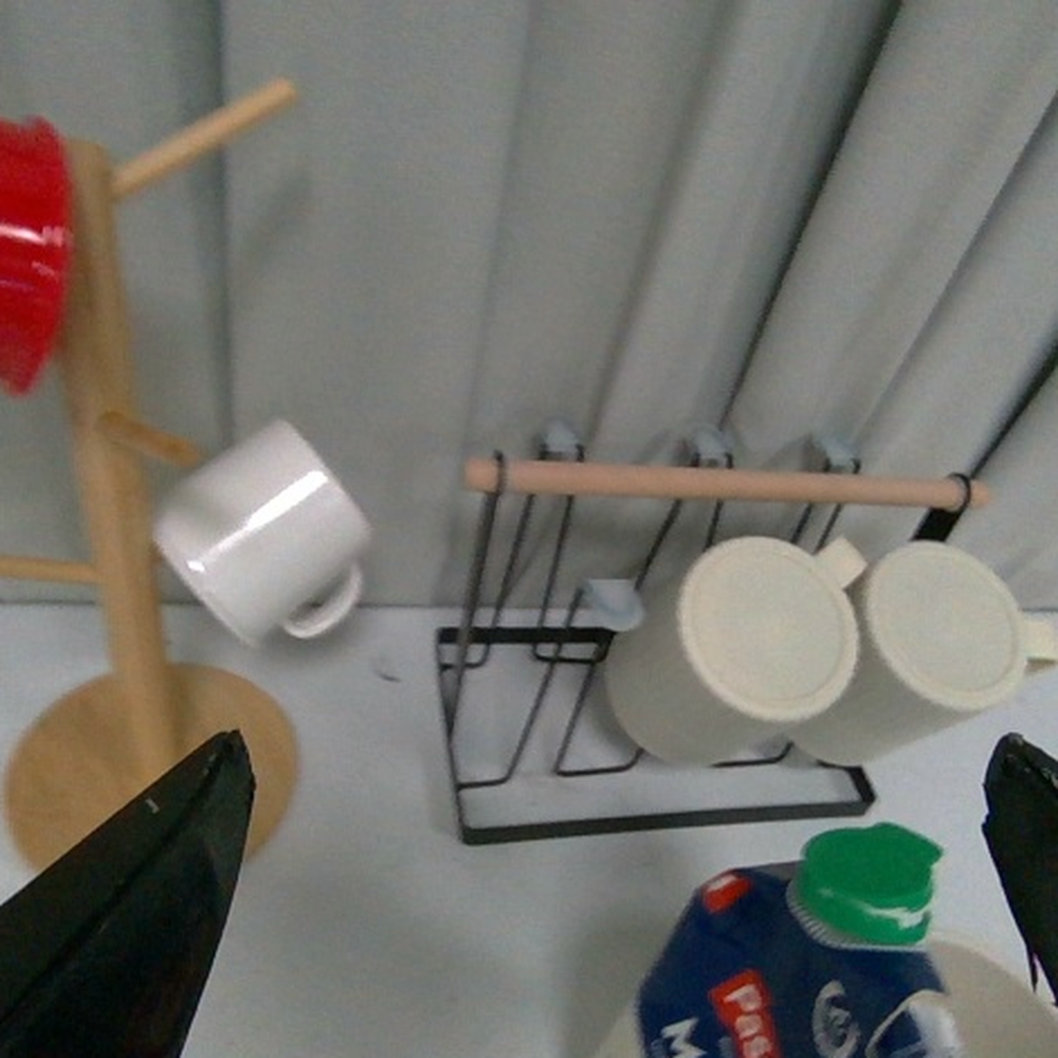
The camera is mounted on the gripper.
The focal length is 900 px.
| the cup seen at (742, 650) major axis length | 12.2 cm |
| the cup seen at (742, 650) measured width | 6.8 cm |
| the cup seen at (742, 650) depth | 33.0 cm |
